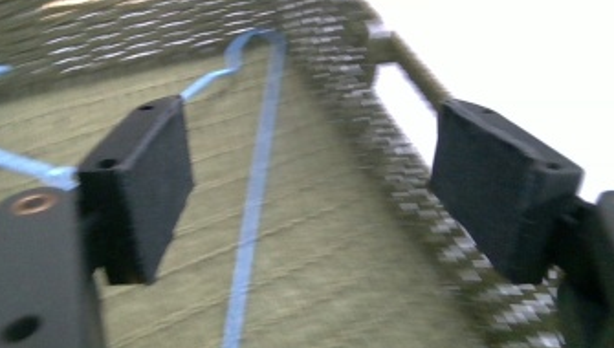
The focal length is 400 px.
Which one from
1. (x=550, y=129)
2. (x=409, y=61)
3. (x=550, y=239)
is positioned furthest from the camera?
(x=550, y=129)

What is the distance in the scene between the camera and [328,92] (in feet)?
1.039

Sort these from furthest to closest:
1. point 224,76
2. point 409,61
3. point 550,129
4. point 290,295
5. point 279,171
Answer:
1. point 550,129
2. point 224,76
3. point 279,171
4. point 290,295
5. point 409,61

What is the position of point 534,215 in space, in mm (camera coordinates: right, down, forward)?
(48, 9, 85)

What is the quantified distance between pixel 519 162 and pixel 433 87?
128 mm

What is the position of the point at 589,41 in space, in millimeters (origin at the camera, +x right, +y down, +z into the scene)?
(323, -153, 463)

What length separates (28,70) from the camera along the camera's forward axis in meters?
0.283

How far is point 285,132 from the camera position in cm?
30.8

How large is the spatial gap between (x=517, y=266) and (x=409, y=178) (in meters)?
0.172

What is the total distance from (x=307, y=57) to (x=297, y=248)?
0.161 m

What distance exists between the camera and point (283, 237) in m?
0.261

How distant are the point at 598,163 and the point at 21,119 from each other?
0.467 meters

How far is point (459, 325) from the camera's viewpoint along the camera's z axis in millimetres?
250

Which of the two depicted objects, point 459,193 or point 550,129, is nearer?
point 459,193

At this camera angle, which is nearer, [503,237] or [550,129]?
[503,237]

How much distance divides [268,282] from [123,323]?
8.4 cm

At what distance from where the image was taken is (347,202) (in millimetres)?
284

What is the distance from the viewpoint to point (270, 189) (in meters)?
0.279

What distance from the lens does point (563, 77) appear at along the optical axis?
0.416 m

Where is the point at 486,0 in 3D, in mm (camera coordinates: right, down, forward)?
(213, -206, 474)

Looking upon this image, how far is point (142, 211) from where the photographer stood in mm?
81

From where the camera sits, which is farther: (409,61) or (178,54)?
(178,54)

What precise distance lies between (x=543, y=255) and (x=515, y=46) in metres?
0.415
